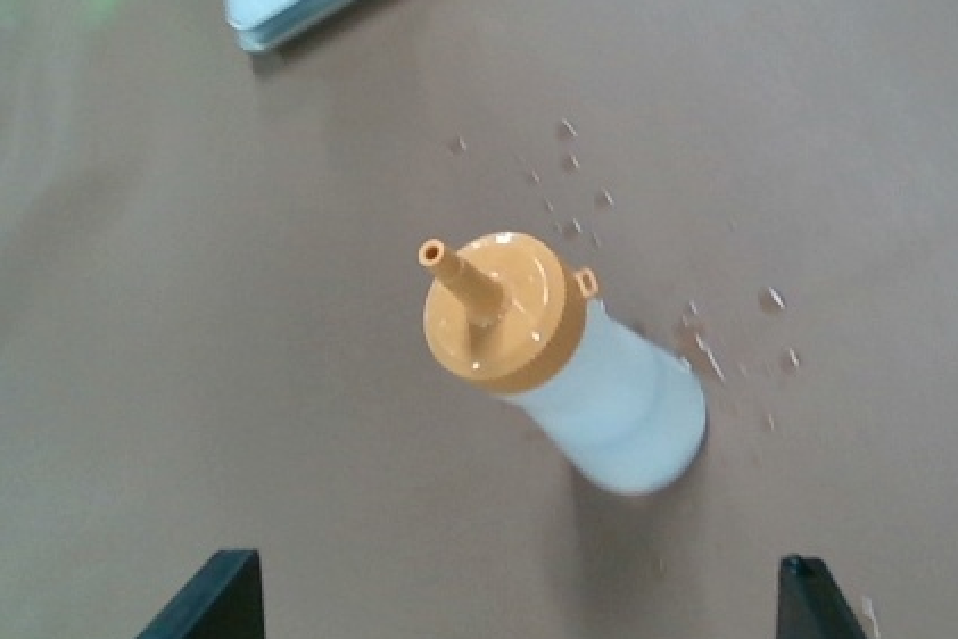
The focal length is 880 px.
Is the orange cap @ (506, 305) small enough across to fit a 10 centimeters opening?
yes

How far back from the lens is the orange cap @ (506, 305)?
288 millimeters

